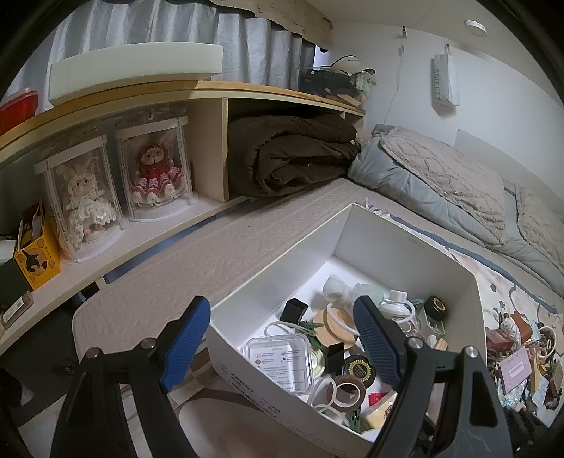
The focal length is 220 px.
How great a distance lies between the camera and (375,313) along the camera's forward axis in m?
0.090

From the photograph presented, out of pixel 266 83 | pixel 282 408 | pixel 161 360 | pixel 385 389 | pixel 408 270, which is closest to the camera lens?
pixel 161 360

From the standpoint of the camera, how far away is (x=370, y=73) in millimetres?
774

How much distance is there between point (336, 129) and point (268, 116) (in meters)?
0.295

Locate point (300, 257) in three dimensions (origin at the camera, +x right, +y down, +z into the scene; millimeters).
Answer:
(25, 17, 254)

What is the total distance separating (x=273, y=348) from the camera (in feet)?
0.739

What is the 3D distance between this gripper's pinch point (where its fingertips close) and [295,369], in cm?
12.5

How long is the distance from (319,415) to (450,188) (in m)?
0.903

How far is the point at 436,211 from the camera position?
656 mm

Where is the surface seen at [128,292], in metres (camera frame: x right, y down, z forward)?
(-0.252, 0.084, 0.289)

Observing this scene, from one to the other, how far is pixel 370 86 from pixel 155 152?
1088 millimetres

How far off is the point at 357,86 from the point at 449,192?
67.5cm

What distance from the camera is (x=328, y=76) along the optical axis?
0.857 metres

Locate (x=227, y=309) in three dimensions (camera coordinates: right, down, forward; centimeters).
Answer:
(-4.1, 5.4, 16.4)

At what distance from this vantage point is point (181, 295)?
0.305 metres

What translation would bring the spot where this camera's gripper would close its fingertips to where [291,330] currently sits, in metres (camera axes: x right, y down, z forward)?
(0.015, 0.076, 0.124)

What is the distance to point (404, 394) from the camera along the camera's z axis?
0.046 metres

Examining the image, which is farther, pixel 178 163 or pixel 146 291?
pixel 178 163

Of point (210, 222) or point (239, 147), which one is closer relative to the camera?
point (239, 147)

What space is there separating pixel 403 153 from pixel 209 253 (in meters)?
0.780

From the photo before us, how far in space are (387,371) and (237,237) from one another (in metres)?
0.401

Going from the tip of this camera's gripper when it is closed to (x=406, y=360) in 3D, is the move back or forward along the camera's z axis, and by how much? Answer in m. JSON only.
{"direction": "back", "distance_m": 0.069}

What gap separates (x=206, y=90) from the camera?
31.4 cm

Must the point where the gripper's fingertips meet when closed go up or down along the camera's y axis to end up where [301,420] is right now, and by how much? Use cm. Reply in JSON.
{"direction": "down", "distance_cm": 9.9}

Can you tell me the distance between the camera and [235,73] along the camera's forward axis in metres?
0.627

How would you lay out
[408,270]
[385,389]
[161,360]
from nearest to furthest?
1. [161,360]
2. [385,389]
3. [408,270]

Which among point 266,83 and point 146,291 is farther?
point 266,83
